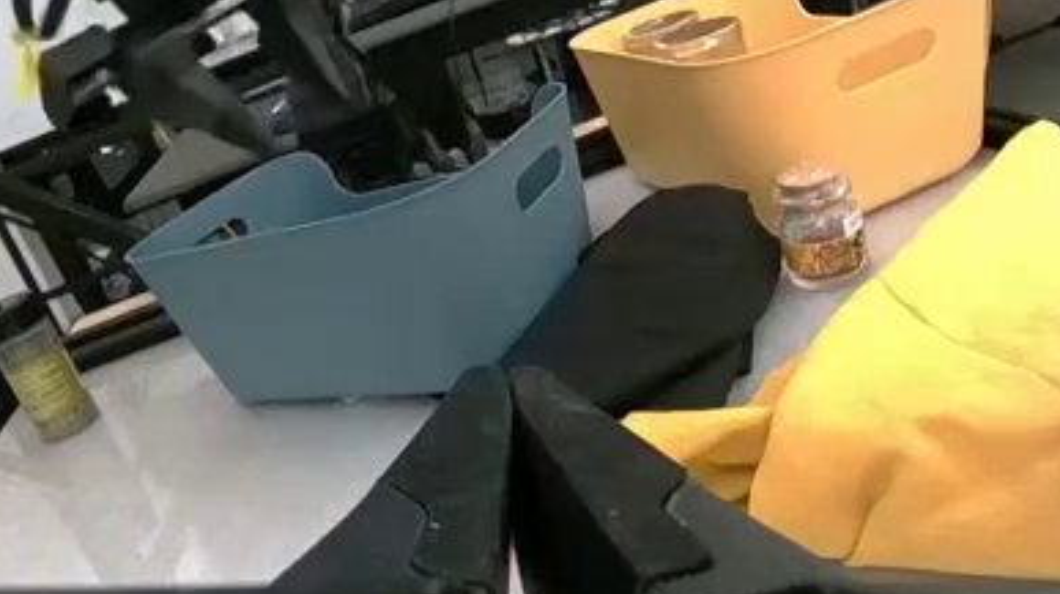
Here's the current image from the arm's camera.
Taking x to grow rightward, would the offset dx = x_centre - x_object for the blue bin near (x=338, y=291) be positive or negative?
positive
Would the centre of the photo get closer to the yellow cloth near (x=990, y=436) if the yellow cloth near (x=990, y=436) were nudged slightly rightward?
no
